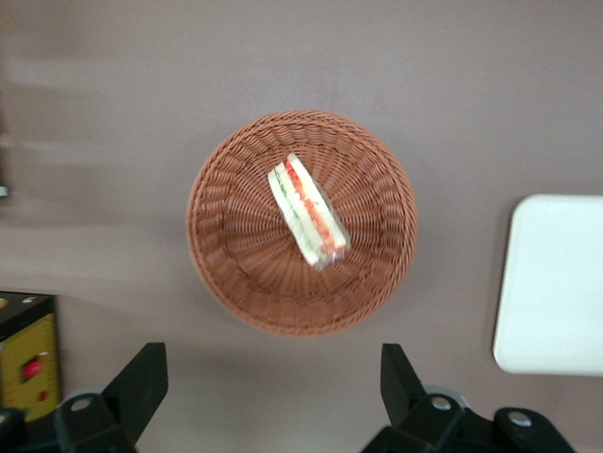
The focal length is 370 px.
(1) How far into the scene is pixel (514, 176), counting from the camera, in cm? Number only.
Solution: 50.2
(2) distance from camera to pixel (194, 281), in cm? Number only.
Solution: 54.0
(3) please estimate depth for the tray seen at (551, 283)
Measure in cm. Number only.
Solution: 53.0
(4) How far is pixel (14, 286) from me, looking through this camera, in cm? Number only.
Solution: 54.5
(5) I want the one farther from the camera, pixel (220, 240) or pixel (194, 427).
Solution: pixel (194, 427)
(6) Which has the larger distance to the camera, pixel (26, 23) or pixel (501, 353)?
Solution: pixel (501, 353)
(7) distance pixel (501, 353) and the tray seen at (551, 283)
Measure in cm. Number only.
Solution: 12.7
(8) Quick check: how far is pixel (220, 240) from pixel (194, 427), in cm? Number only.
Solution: 32.0
